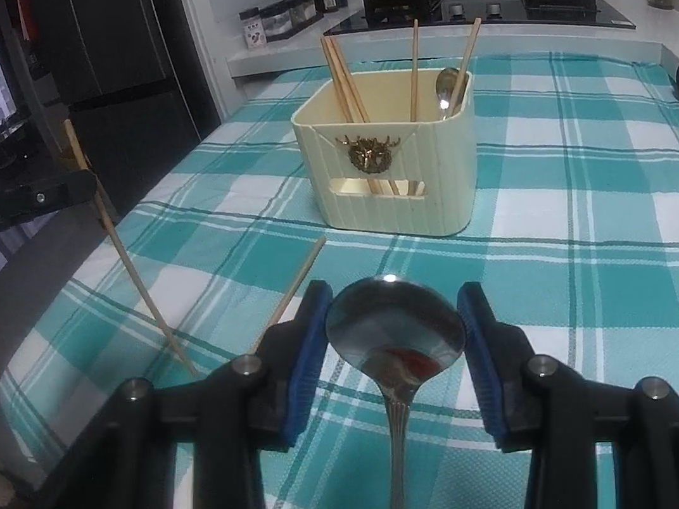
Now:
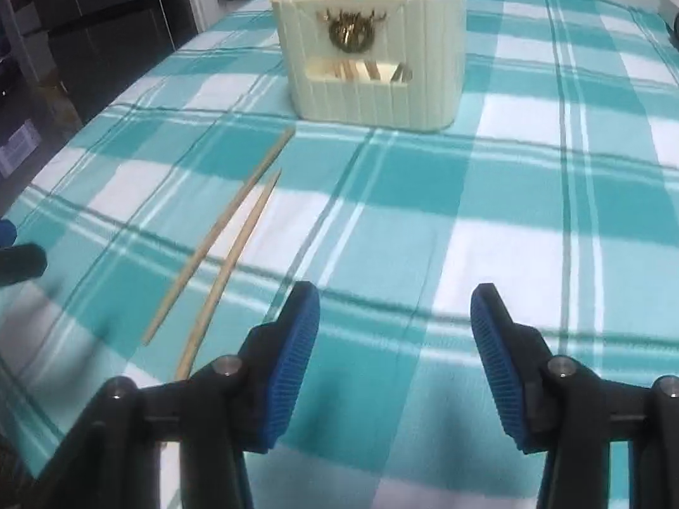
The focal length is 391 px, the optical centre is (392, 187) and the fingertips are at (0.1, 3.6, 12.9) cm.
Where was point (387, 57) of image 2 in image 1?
[404, 175]
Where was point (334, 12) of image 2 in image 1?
[352, 138]
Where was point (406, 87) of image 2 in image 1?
[423, 199]
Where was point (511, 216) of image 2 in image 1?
[523, 315]
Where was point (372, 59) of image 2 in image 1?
[390, 177]
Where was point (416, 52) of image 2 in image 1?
[430, 170]
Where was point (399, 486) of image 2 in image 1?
out of view
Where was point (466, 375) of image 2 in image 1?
[487, 457]
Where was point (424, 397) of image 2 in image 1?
[450, 476]
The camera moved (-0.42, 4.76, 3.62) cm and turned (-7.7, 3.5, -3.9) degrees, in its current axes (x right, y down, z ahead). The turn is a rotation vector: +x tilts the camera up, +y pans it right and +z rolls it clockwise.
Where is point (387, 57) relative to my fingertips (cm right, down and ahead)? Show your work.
In image 1: (404, 175)
Lens distortion: too large to triangulate
Estimated depth ≈ 29.5 cm
Right of the camera ≈ -0.4 cm
Down from the camera ≈ -10.2 cm
From the fingertips = (right, down, depth) - fingertips = (-0.4, -10.2, 29.5) - (0.1, 3.6, 12.9) = (-0.5, -13.8, 16.6) cm
Between the fingers? no
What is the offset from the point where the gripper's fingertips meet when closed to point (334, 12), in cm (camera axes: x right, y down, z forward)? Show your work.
In image 1: (352, 138)
Lens distortion: too large to triangulate
Estimated depth ≈ 27.9 cm
Right of the camera ≈ -4.5 cm
Down from the camera ≈ -13.5 cm
From the fingertips = (right, down, depth) - fingertips = (-4.5, -13.5, 27.9) - (0.1, 3.6, 12.9) = (-4.6, -17.1, 15.0) cm
Between the fingers? no
